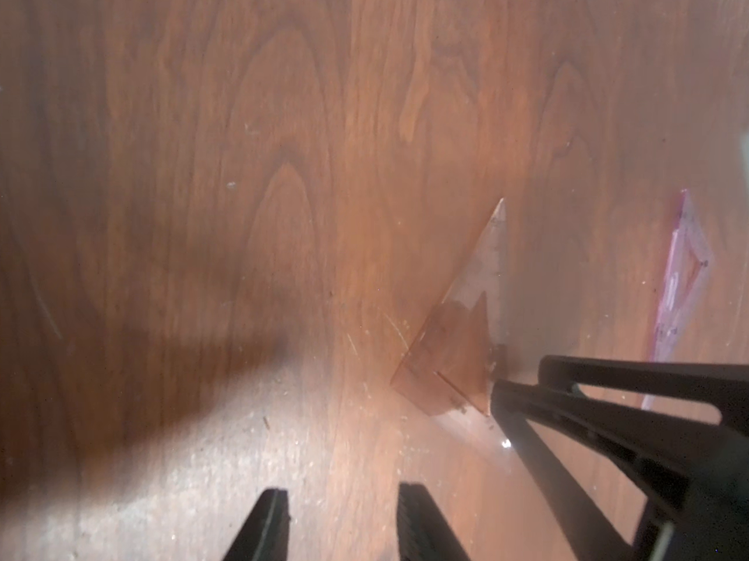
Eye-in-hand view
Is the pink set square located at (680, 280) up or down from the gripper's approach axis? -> down
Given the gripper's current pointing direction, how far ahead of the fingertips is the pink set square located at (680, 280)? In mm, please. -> approx. 152 millimetres
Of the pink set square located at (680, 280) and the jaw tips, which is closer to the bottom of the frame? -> the jaw tips
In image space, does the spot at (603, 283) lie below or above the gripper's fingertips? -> above
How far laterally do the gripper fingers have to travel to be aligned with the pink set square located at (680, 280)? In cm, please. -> 20.7 centimetres right
